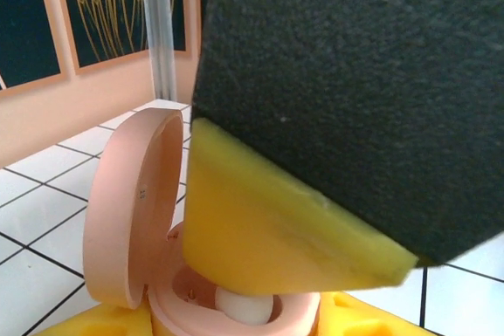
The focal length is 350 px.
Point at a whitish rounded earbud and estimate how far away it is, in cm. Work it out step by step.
Position in the image: (242, 305)
Edge pixels: (215, 303), (271, 312)
Span in the image = sqrt((271 - 215)**2 + (312 - 303)**2) = 57 px
True span ~ 1.2 cm
Depth = focal length * true span / span in the image = 350 * 1.2 / 57 = 7.4 cm
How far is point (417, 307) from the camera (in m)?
0.32
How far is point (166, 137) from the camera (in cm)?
9.4
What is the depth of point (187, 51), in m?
0.81
